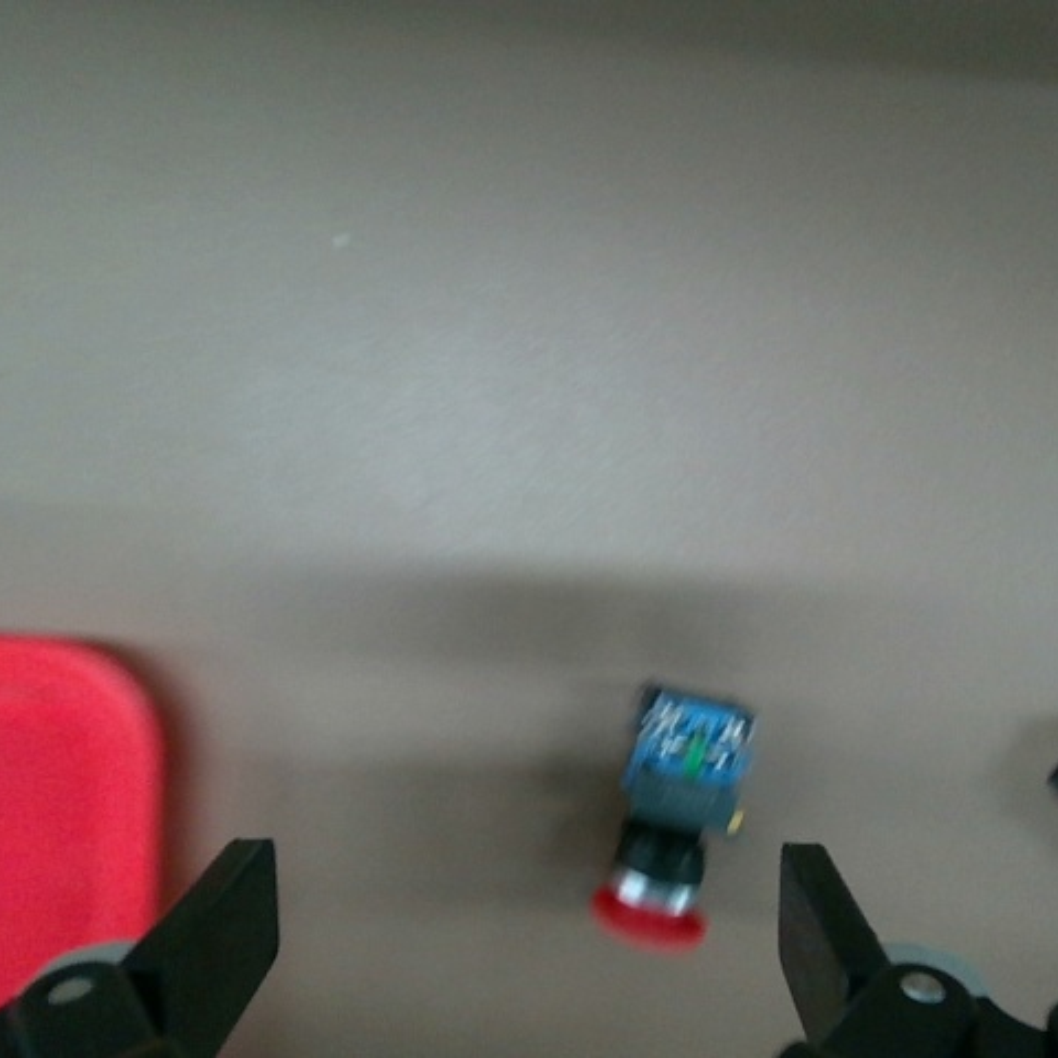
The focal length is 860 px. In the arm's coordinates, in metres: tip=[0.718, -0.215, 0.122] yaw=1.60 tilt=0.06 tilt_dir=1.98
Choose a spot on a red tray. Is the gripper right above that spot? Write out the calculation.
Red tray: pixel (16, 748)
Where the gripper would land: (532, 696)
Gap right in the image: about -0.170 m
Gap up in the image: about -0.011 m
Image right, in the arm's axes = (cos(yaw), sin(yaw)) = (cos(1.60), sin(1.60)) = (-0.029, 1.000)
Image up, in the arm's axes = (-sin(yaw), cos(yaw)) = (-1.000, -0.029)
Move = gap right * image right + gap up * image up = -0.170 * (-0.029, 1.000) + (-0.011) * (-1.000, -0.029) = (0.016, -0.170) m
Goal = tip + move = (0.718, -0.215) + (0.016, -0.170) = (0.734, -0.385) m
Length of the move = sqrt(0.016^2 + (-0.170)^2) = 0.171 m
Lined up (within 0.02 m)? 0.171 >= 0.02, so no
